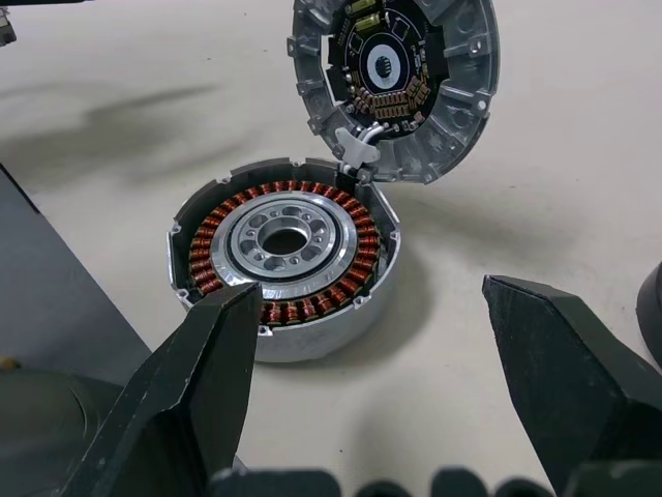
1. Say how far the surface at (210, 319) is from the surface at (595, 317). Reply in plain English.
Roughly 7.0 centimetres.
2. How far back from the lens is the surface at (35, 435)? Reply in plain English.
Approximately 27.0 centimetres.
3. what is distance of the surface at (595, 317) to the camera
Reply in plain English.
Its depth is about 7.3 centimetres.
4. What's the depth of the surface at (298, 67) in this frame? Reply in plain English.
Approximately 17.5 centimetres.
